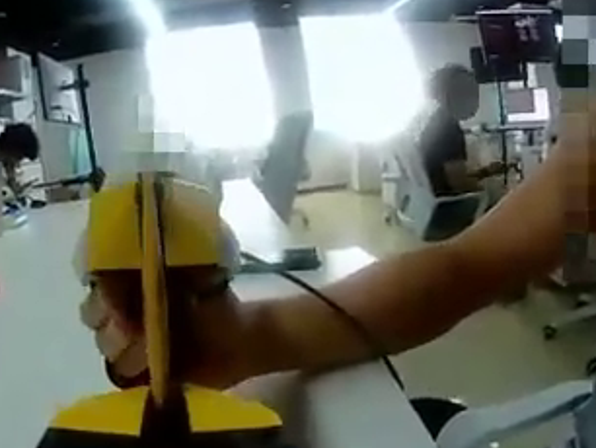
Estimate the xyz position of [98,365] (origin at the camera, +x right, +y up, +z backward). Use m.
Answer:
(-0.187, -0.143, -0.352)

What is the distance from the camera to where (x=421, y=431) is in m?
0.25

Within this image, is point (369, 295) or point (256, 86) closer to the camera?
point (369, 295)

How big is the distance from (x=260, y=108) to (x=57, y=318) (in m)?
4.52

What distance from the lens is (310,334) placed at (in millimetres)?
326

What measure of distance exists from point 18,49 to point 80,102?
298.3 centimetres

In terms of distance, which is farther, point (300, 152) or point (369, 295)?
point (300, 152)

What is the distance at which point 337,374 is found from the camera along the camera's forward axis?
1.099 feet

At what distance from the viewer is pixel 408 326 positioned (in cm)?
36.1

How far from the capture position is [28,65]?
3.77 metres

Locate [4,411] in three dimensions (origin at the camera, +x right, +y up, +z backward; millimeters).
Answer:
(-233, -169, -256)

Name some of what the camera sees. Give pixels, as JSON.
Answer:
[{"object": "coffee pouch", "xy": [150, 281]}]

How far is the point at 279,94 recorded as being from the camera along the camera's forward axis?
15.616 feet

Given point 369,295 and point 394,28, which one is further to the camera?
point 394,28

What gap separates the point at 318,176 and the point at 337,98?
0.99 metres

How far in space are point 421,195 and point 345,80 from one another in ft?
10.61

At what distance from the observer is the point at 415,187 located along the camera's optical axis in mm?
2134

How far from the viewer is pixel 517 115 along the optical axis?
244.9cm
